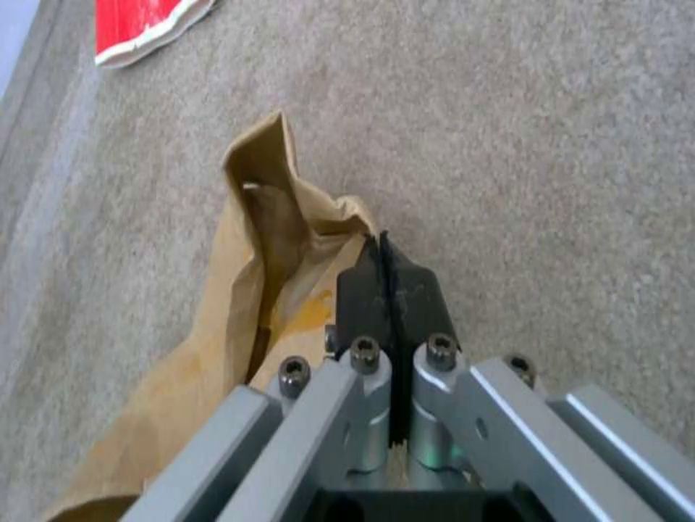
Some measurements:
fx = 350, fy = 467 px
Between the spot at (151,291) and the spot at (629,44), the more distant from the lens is the spot at (151,291).
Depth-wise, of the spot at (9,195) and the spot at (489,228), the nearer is the spot at (489,228).
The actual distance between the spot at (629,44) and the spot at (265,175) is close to 170 millimetres.
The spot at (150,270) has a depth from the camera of 283 millimetres.
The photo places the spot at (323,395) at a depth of 75 millimetres.
